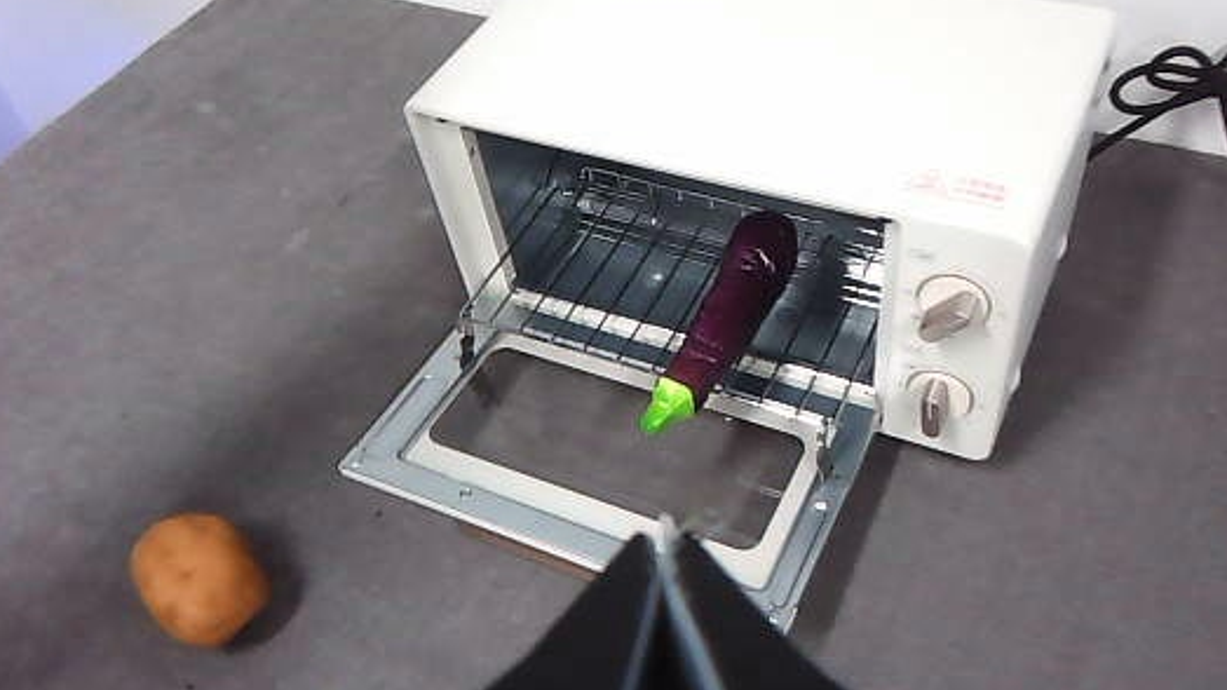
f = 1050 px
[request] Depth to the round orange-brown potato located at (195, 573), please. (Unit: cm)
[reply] I'd estimate 59.1 centimetres.
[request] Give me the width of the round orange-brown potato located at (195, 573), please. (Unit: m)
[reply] Approximately 0.080 metres.
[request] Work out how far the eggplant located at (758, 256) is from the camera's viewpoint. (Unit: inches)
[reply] 24.4 inches.
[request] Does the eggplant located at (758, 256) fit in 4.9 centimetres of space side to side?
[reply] yes
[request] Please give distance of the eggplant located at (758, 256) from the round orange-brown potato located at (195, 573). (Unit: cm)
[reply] The distance is about 36.5 centimetres.
